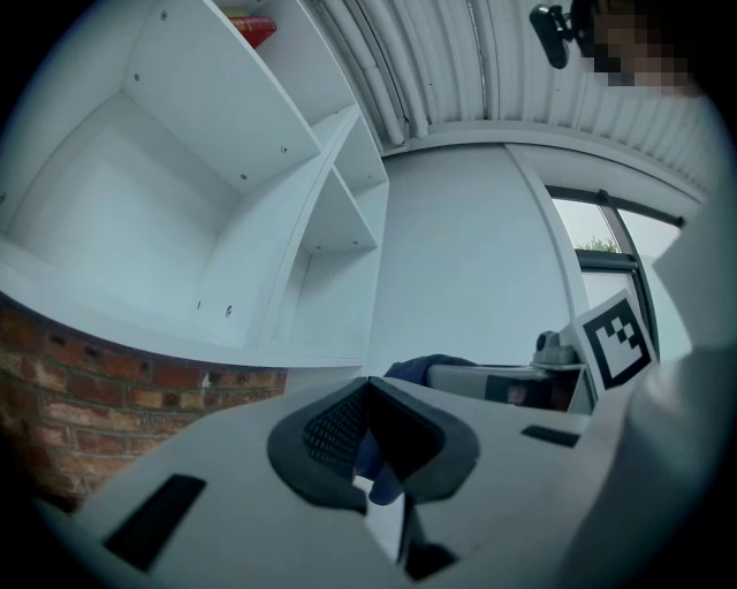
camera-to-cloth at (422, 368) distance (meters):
0.16
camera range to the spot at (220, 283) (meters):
0.21
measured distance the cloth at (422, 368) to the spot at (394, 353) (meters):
0.57
